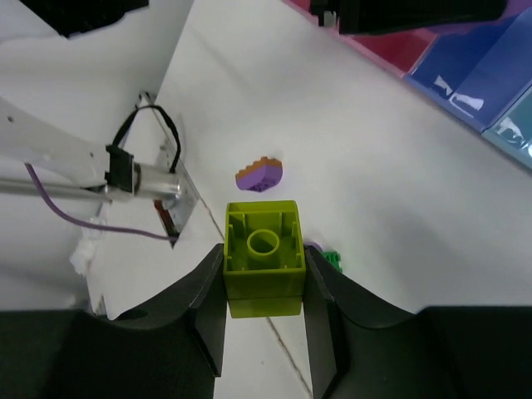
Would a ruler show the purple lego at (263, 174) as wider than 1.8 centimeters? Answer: yes
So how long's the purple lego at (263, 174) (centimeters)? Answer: The longest measurement of the purple lego at (263, 174) is around 6.6 centimeters.
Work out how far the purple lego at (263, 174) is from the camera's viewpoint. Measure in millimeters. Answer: The purple lego at (263, 174) appears at a camera distance of 424 millimeters.
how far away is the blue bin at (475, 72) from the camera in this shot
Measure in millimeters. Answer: From the viewpoint of this photo, the blue bin at (475, 72) is 274 millimeters away.
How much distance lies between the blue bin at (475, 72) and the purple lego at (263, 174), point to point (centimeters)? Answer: Taking depth into account, the blue bin at (475, 72) and the purple lego at (263, 174) are 24.9 centimeters apart.
